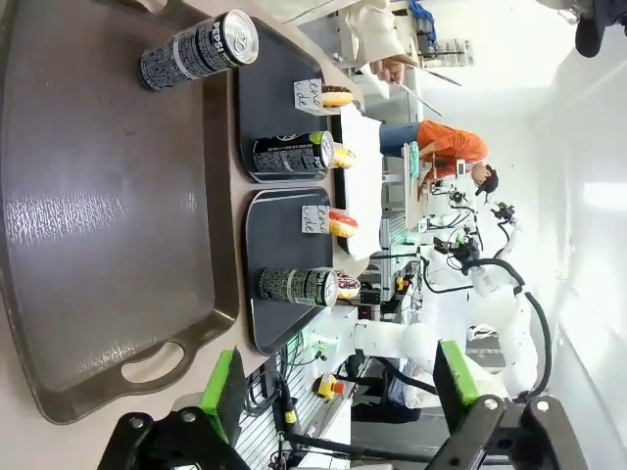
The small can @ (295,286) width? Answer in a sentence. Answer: Width-wise, the small can @ (295,286) comes in at 0.048 metres.
